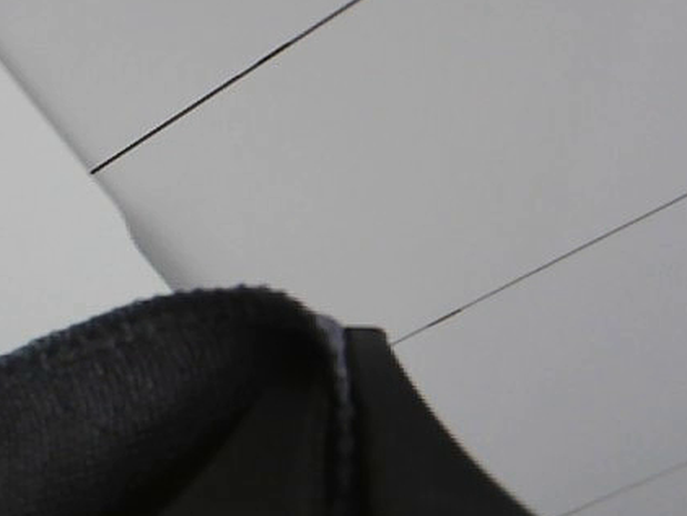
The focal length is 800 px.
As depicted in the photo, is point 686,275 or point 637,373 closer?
point 686,275

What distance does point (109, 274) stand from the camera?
35.73 inches

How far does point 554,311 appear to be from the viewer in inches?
40.85

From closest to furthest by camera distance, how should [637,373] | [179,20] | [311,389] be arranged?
[311,389] < [179,20] < [637,373]

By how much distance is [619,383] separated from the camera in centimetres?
109.6

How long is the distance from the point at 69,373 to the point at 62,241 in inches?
31.29

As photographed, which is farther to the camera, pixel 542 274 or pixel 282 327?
pixel 542 274

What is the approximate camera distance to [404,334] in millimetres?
1068

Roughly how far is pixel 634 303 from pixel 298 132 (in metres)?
0.472

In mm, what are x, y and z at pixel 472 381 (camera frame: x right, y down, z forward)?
(173, 164, 1102)

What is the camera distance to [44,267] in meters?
0.815

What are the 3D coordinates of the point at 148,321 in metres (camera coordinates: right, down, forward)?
(-0.026, 0.008, 0.109)

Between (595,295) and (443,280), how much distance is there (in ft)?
0.619

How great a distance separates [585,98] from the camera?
0.892m

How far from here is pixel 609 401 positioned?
43.83 inches

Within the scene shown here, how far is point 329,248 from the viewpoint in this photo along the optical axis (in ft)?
3.303

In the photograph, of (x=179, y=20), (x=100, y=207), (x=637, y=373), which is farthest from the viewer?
(x=637, y=373)

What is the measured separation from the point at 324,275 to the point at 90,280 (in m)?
0.294

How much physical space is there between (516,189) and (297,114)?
0.275 m

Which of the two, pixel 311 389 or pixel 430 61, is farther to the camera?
pixel 430 61

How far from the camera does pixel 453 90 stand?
2.931 feet

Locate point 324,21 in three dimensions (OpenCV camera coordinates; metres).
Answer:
(-0.021, -0.260, 0.865)

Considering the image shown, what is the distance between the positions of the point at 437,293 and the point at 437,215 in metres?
0.112
